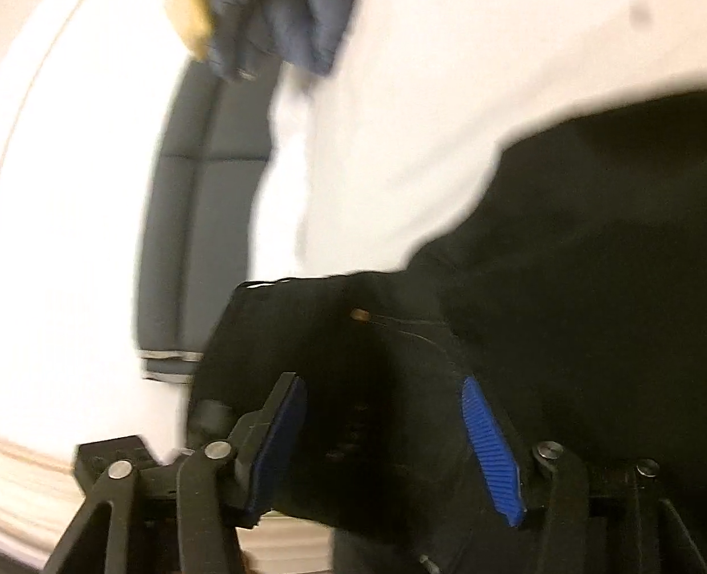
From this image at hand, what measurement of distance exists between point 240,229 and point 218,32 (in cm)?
105.3

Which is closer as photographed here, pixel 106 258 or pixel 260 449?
pixel 260 449

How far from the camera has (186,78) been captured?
1.798m

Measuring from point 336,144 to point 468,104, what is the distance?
1.845 ft

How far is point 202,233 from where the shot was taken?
5.811 ft

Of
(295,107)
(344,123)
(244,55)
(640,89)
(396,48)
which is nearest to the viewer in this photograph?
(640,89)

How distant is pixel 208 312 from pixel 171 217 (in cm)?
56.1

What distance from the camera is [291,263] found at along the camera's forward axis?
1.264 metres

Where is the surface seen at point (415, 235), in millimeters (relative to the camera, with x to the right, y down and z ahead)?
(69, -58, 394)

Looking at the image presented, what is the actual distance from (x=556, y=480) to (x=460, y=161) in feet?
0.996

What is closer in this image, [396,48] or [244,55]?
[396,48]

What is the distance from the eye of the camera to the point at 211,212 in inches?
70.48

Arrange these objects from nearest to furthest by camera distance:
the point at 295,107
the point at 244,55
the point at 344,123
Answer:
1. the point at 344,123
2. the point at 244,55
3. the point at 295,107

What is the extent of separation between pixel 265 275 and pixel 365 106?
894mm

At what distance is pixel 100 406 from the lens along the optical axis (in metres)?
1.651

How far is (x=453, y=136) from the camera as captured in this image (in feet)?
1.058

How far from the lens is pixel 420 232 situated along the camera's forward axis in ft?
1.259

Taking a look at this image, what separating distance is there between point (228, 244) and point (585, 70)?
1810 millimetres

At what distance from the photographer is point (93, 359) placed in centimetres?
167.0

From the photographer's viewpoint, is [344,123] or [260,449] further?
[344,123]

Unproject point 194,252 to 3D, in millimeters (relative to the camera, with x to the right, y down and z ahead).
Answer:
(-840, -182, 1755)

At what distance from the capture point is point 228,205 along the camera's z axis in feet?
5.932

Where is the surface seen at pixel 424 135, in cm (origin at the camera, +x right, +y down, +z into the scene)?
(7.9, -17.6, 38.3)
